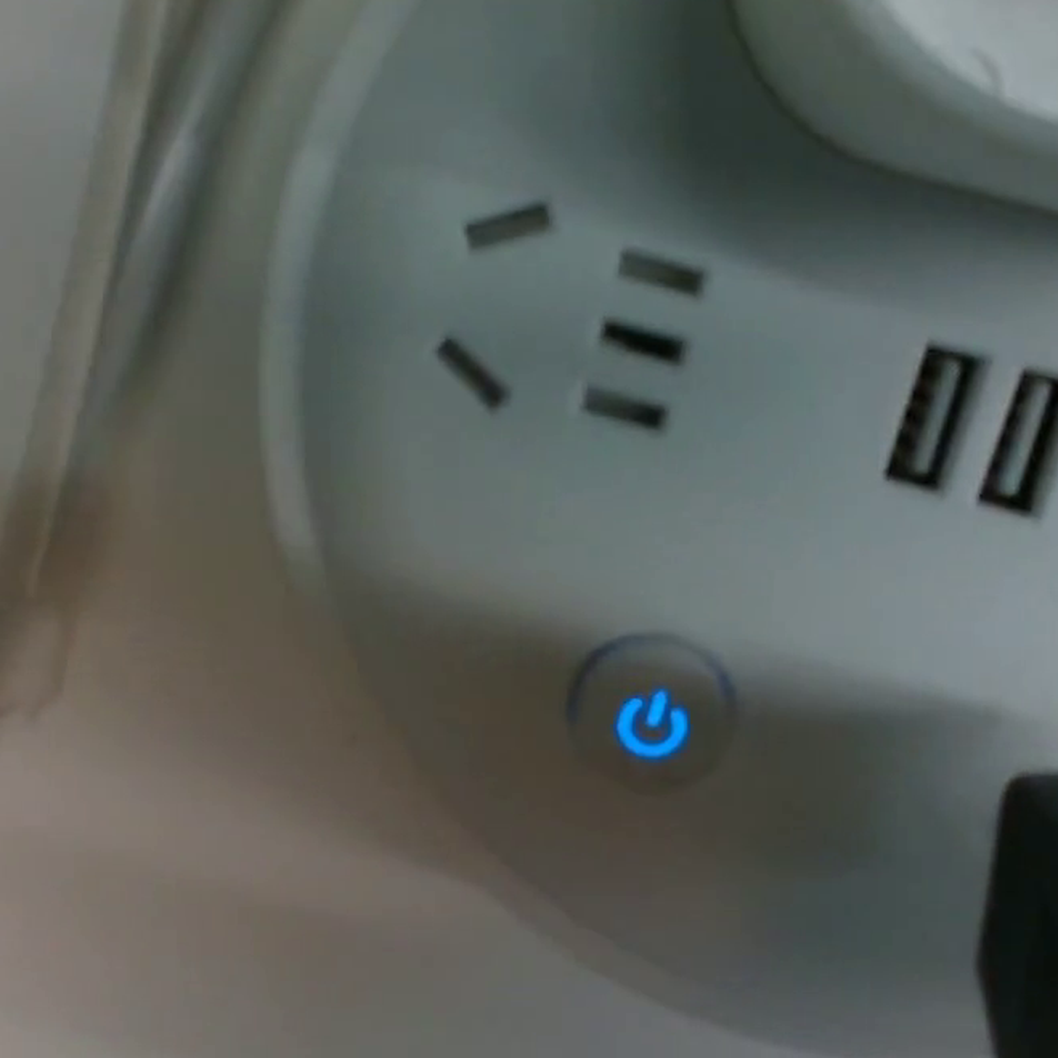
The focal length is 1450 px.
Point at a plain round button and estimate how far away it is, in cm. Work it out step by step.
Pixel: (654, 694)
Opposite edges: (567, 713), (734, 713)
Size in pixels = 734 - 567 = 167 px
Actual size ~ 1.6 cm
Distance = focal length * actual size / size in pixels = 1450 * 1.6 / 167 = 13.9 cm
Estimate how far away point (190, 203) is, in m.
0.15
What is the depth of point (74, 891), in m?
0.18
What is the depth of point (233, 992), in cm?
17.9
